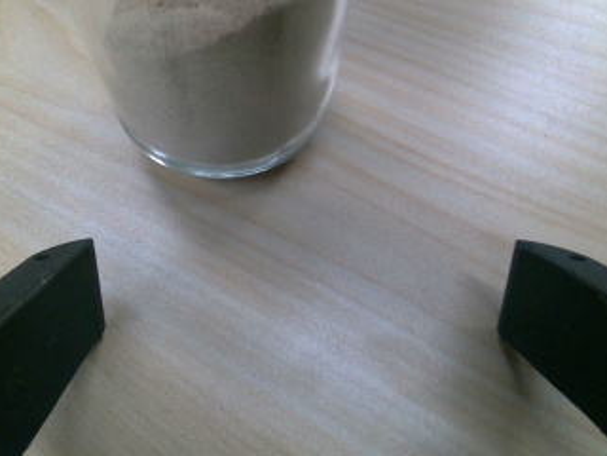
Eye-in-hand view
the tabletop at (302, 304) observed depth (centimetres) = 12
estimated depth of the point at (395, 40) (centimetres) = 18
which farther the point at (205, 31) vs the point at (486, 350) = point at (486, 350)
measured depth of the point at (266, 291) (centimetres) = 12
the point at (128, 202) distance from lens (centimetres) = 13
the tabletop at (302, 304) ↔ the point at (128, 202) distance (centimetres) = 7
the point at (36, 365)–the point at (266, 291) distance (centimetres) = 7
